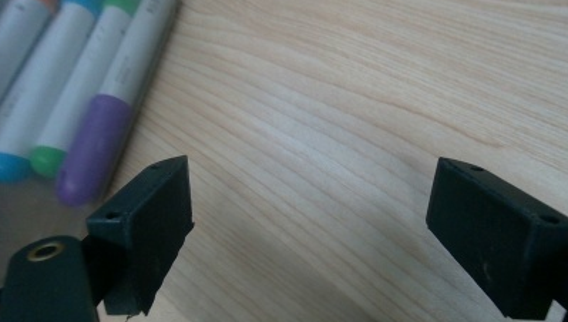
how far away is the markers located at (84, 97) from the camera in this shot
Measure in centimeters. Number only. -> 13.6
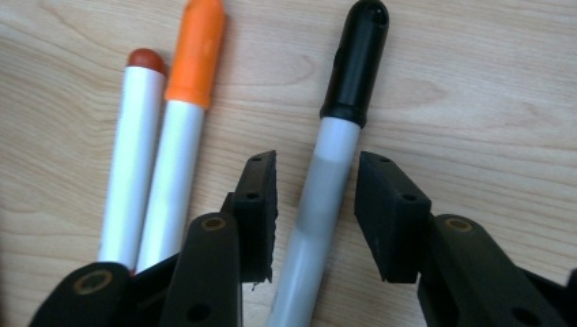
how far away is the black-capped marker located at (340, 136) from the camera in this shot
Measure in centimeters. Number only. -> 10.5
